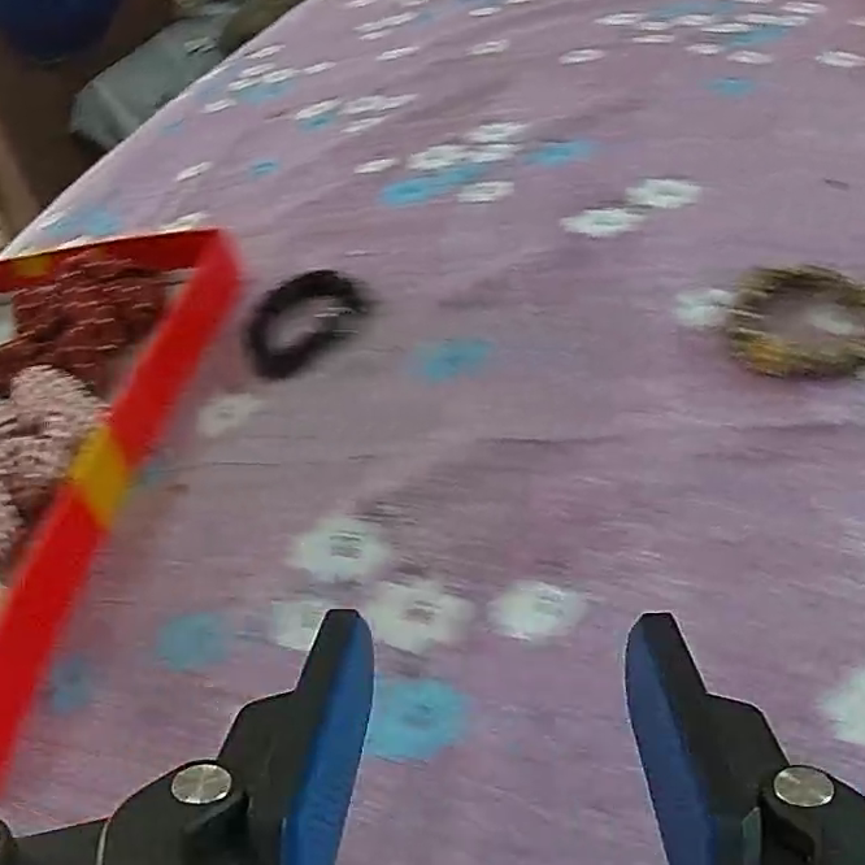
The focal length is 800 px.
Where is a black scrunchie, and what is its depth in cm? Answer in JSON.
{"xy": [305, 322], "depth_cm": 32.4}
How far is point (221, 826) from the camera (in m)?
0.069
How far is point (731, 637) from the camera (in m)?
0.192
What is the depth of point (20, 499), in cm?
25.3
